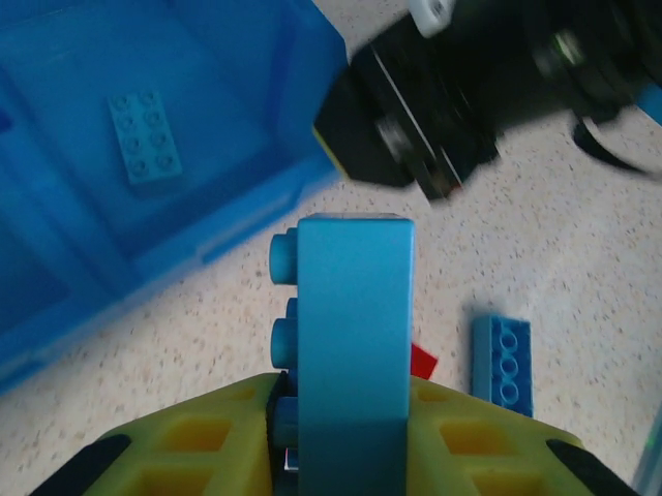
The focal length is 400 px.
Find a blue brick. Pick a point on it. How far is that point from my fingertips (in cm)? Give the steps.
Where the fingertips would meet: at (336, 395), depth ≈ 9.3 cm
Blue brick: at (502, 382), depth ≈ 26.1 cm
Ahead = object depth − fingertip depth = 26.1 − 9.3 = 16.8 cm
Right of the fingertips ≈ 11.0 cm
Down from the fingertips ≈ 5.4 cm
Distance = √(ahead² + right² + down²) = √(16.8² + 11.0² + 5.4²) = 20.8 cm
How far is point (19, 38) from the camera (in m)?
0.276
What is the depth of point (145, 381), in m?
0.230
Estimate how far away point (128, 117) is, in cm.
26.5
